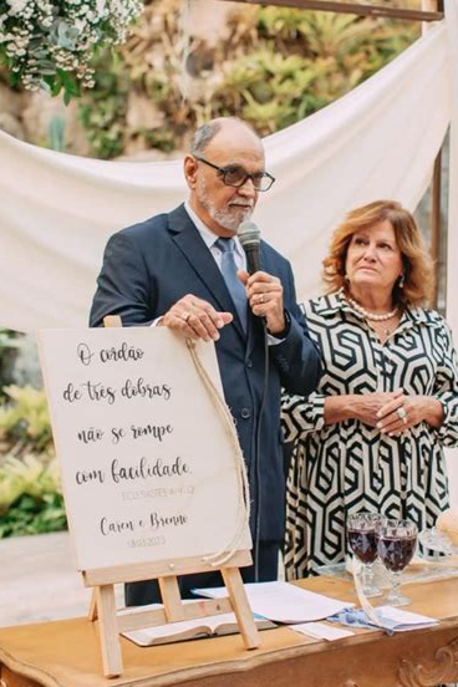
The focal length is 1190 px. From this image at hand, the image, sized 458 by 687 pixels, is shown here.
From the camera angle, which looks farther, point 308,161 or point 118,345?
point 308,161

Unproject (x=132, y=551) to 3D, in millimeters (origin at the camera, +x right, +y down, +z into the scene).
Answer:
(-162, 351, 2017)

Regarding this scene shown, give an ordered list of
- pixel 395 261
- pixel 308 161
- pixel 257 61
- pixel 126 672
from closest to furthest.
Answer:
pixel 126 672
pixel 395 261
pixel 308 161
pixel 257 61

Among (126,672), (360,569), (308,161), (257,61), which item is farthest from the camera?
(257,61)

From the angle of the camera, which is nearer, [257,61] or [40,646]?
[40,646]

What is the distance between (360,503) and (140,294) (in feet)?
2.68

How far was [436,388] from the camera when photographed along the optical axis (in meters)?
3.12

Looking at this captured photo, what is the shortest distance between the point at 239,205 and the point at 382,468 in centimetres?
81

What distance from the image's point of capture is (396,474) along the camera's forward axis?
2993 millimetres

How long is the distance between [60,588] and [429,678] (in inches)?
152

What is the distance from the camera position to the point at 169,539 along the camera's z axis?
6.77 feet

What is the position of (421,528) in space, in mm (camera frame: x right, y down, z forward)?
(484, 465, 2999)

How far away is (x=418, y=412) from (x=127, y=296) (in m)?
0.82

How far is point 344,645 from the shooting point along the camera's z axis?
2.17 m

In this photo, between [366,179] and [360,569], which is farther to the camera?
[366,179]

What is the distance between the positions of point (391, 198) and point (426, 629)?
2.05 metres

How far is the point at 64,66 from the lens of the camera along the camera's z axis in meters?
2.75

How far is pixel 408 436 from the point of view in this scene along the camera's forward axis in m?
2.99

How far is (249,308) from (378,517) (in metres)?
0.58

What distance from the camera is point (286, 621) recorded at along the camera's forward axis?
2.25m

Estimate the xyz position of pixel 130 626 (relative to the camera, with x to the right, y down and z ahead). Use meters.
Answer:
(-0.18, 0.51, 2.16)

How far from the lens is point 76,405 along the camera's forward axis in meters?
2.01

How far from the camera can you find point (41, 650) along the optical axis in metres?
2.10
